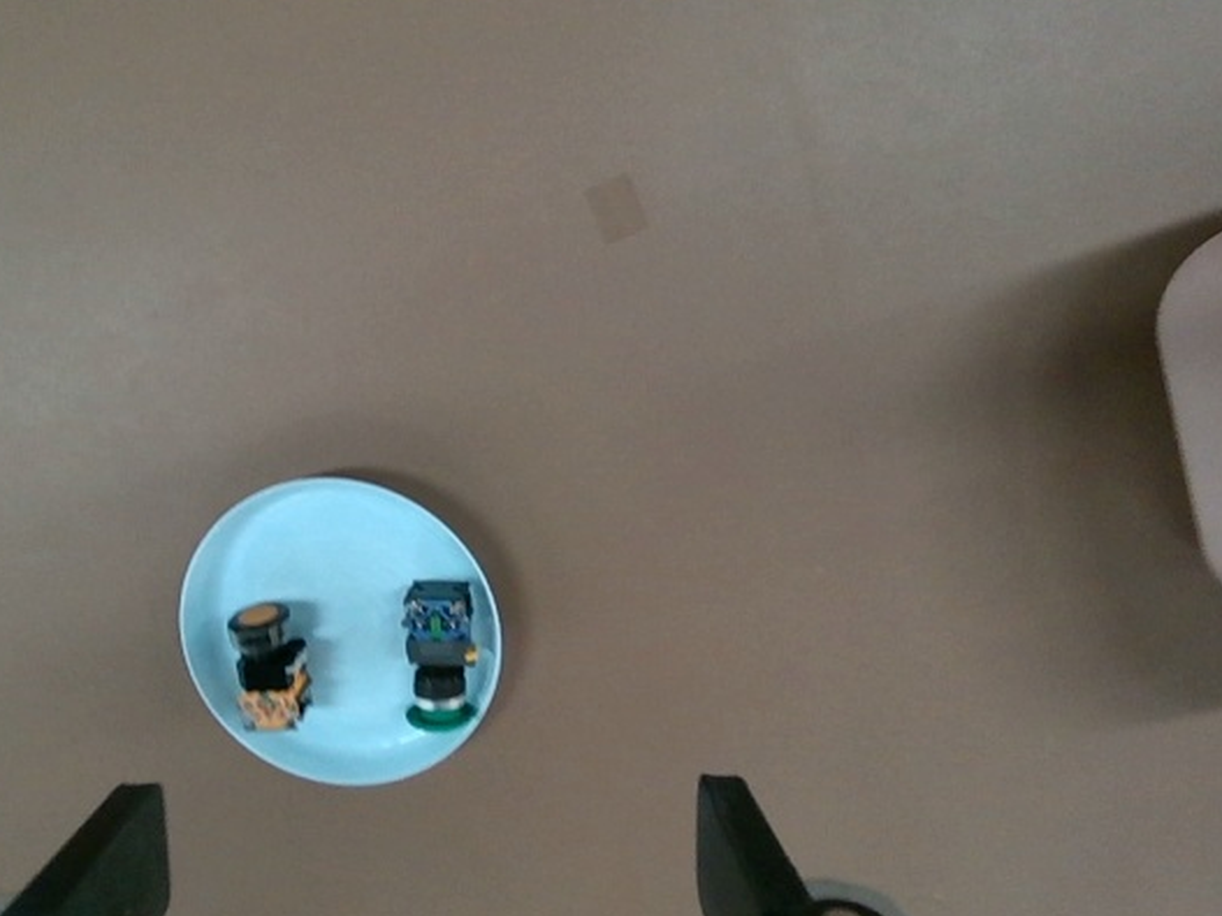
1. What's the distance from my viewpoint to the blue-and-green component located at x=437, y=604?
48.5 centimeters
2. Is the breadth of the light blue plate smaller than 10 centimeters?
no
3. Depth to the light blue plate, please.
51.0 centimeters
